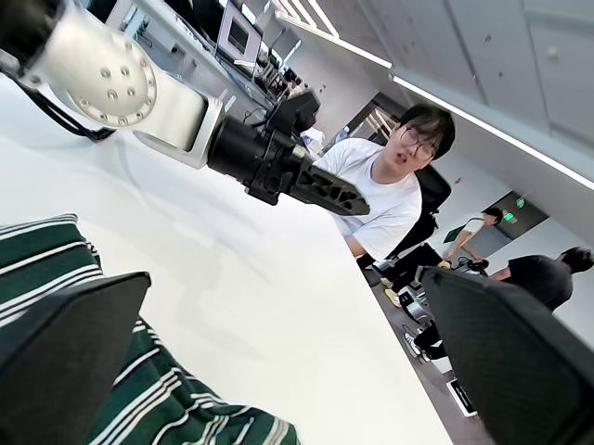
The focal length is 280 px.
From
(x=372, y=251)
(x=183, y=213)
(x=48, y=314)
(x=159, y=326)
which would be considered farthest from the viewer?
(x=372, y=251)

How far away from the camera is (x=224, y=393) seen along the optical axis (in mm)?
202

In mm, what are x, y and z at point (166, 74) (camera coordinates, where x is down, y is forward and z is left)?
(-131, 223, 101)

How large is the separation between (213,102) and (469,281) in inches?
9.47

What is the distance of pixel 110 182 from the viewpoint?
270 millimetres

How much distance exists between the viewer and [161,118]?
22.4cm

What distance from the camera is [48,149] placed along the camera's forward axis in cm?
24.3

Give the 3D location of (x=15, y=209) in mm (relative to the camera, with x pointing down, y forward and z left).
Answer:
(-21, 188, 189)

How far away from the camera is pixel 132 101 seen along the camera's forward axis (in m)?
0.206

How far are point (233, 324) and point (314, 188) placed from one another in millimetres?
145

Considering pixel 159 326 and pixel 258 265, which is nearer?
pixel 159 326

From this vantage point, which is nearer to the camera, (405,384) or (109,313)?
(109,313)

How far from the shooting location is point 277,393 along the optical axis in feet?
0.788

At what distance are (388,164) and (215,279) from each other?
0.841m

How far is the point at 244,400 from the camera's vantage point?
21.0 centimetres

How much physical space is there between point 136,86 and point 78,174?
0.104 m

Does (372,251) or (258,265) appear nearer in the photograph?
(258,265)

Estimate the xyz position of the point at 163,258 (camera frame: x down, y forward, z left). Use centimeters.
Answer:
(1.6, 25.2, 11.7)

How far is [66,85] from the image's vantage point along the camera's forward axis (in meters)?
0.186

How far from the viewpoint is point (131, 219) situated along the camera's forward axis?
0.257 m

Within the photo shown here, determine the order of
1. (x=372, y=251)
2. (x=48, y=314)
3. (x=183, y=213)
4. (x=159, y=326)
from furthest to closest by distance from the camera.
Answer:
(x=372, y=251)
(x=183, y=213)
(x=159, y=326)
(x=48, y=314)

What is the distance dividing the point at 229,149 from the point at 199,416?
0.204 meters

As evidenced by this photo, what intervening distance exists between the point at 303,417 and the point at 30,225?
0.818 feet
